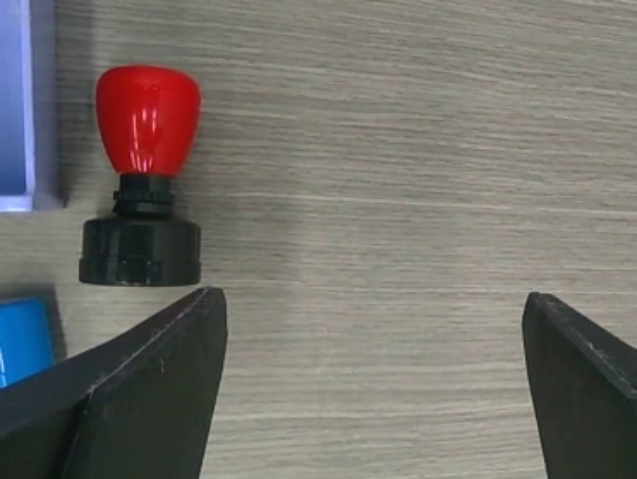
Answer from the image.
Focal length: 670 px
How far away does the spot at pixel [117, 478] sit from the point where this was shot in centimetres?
9.3 centimeters
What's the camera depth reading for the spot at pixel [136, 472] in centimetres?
10.0 centimeters
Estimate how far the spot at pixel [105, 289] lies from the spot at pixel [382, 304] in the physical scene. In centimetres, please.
11.0 centimeters
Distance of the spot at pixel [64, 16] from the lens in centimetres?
25.6 centimeters
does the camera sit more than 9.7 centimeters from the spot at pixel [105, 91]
Yep
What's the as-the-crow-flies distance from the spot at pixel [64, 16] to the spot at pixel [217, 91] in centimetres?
6.1 centimeters
